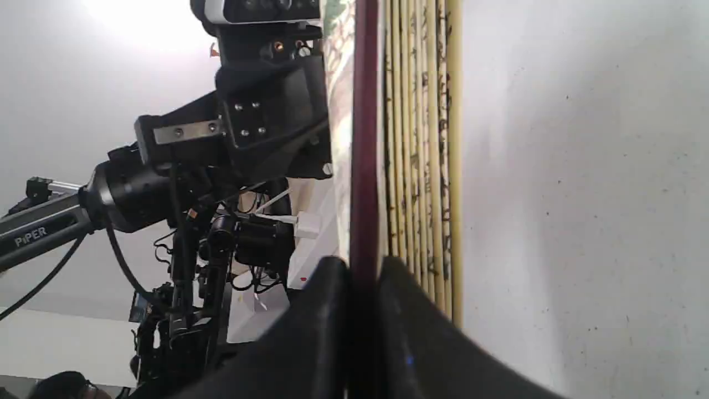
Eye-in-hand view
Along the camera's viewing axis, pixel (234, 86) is 277 millimetres out.
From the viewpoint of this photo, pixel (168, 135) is 312 millimetres away.
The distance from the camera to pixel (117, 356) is 3325 millimetres.
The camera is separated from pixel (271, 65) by 280 millimetres.
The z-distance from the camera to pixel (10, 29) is 2777 millimetres.
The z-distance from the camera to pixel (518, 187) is 290 millimetres.
